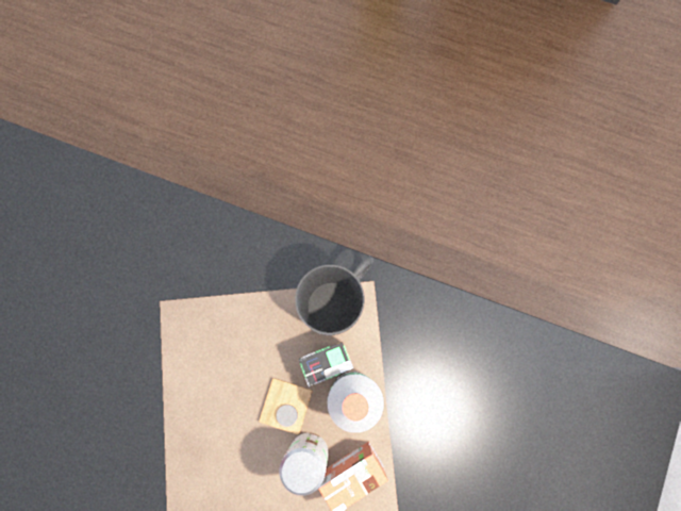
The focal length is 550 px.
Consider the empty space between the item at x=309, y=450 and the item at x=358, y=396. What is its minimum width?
Around 39 mm.
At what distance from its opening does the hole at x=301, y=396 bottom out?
Around 5 mm.
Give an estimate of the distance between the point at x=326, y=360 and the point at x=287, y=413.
Around 113 mm.
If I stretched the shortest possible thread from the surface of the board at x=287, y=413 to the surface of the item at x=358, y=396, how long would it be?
Around 26 mm.
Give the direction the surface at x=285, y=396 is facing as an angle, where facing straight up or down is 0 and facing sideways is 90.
Around 0 degrees.
